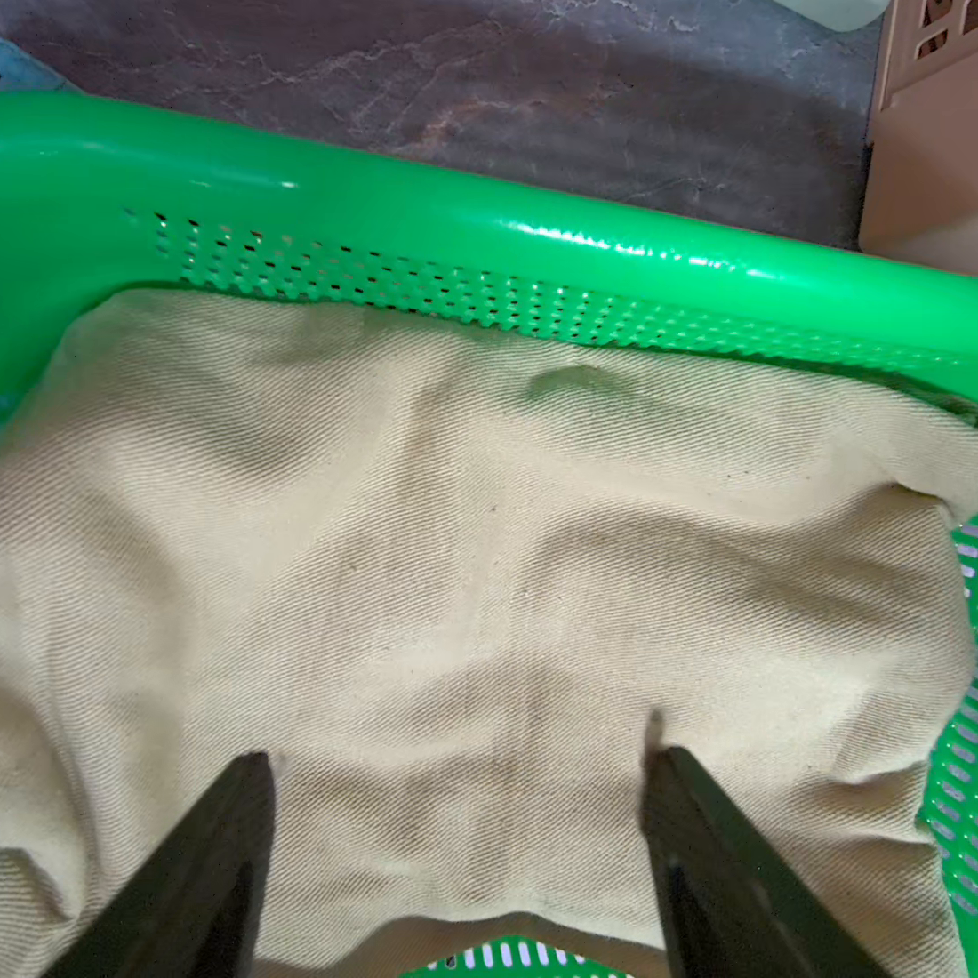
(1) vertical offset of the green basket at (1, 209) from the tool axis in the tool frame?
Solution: Up 7.0 centimeters
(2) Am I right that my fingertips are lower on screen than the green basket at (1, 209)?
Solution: Yes
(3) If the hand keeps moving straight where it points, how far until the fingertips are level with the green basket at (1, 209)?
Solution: Approx. 8.7 centimeters
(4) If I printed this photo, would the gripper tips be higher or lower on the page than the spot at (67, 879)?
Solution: Higher
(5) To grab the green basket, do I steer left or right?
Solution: Left
